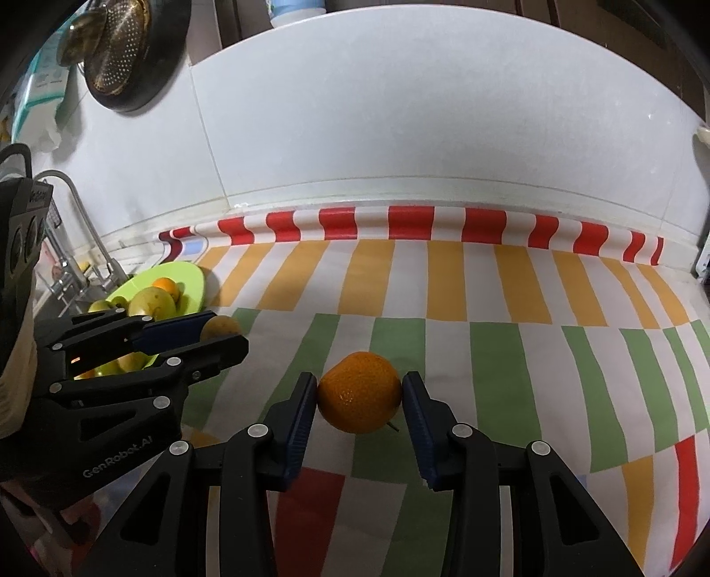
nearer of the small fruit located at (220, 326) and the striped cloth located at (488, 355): The small fruit
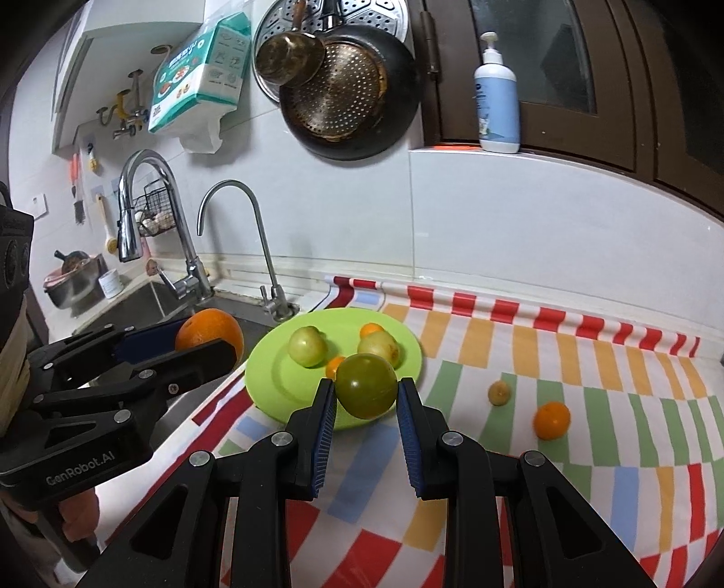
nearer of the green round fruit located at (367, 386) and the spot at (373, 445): The green round fruit located at (367, 386)
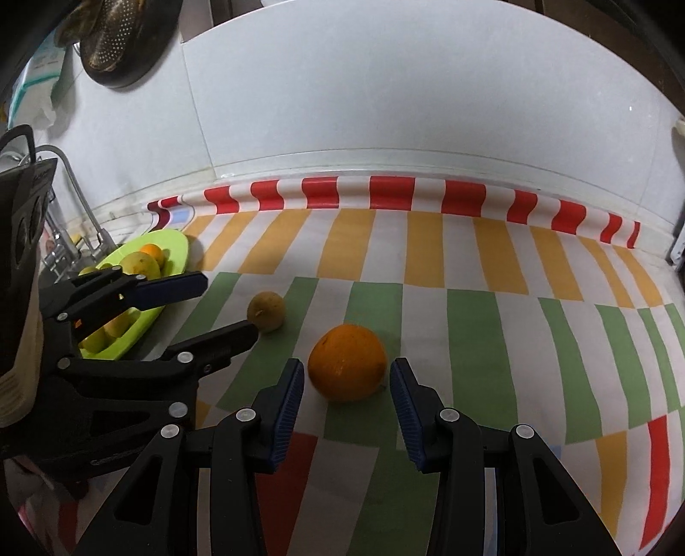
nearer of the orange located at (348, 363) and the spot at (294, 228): The orange located at (348, 363)
